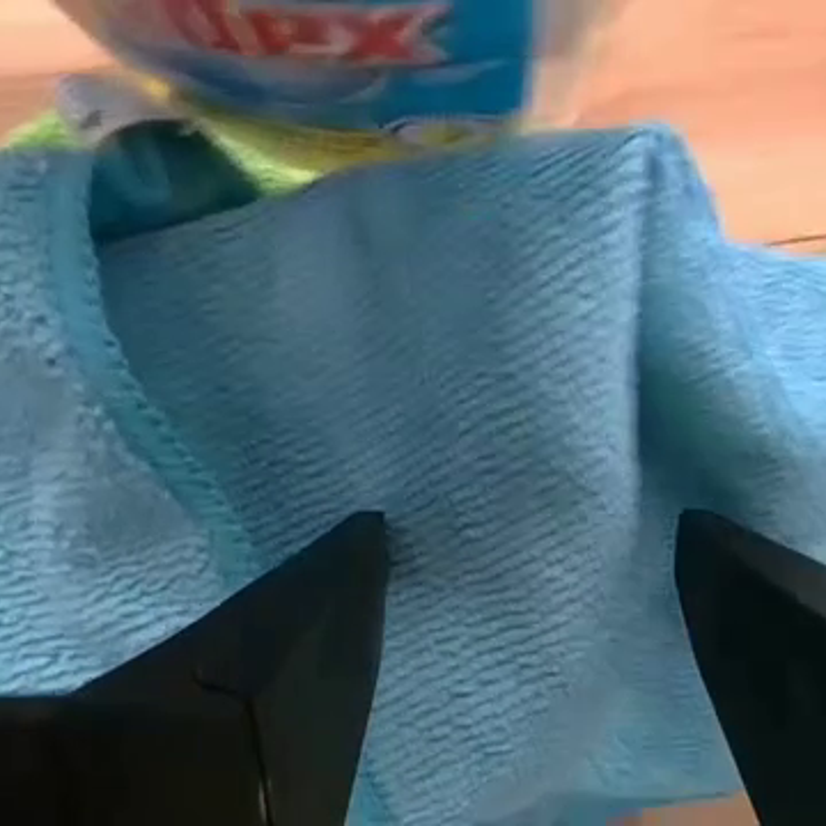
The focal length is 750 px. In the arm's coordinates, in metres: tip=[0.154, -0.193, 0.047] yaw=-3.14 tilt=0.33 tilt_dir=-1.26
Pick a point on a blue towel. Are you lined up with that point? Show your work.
Blue towel: at (482, 391)
Going straight down, the gripper lands at: (545, 539)
Gap right in the picture ≈ -0.008 m
Gap up in the picture ≈ 0.022 m
Picture right, in the arm's axes = (cos(yaw), sin(yaw)) = (cos(-3.14), sin(-3.14)) = (-1.000, -0.002)
Picture up, in the arm's axes = (-sin(yaw), cos(yaw)) = (0.002, -1.000)
Move = gap right × picture right + gap up × picture up = -0.008 × (-1.000, -0.002) + 0.022 × (0.002, -1.000) = (0.008, -0.022) m
Goal = tip + move = (0.154, -0.193) + (0.008, -0.022) = (0.162, -0.215) m
Distance to move = √(0.008² + (-0.022)²) = 0.023 m
Lined up (within 0.02 m)? 0.023 ≥ 0.02, so no
